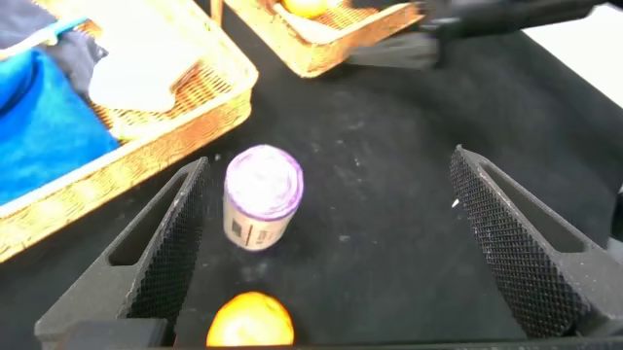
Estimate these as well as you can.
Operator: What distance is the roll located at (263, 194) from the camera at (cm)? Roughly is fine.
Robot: I'd say 24 cm.
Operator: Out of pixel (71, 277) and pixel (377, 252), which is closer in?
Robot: Going with pixel (71, 277).
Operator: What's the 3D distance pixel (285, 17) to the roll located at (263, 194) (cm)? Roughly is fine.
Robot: About 28 cm apart.
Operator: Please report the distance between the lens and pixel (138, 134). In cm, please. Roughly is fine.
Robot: Approximately 34 cm.
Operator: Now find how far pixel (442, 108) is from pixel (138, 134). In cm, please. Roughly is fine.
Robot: My estimate is 44 cm.
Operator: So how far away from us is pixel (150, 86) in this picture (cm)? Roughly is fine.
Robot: About 34 cm from the camera.
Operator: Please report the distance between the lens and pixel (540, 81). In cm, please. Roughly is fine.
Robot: The camera is 60 cm from pixel (540, 81).
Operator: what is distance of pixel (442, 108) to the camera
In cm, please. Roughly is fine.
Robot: The depth is 50 cm.
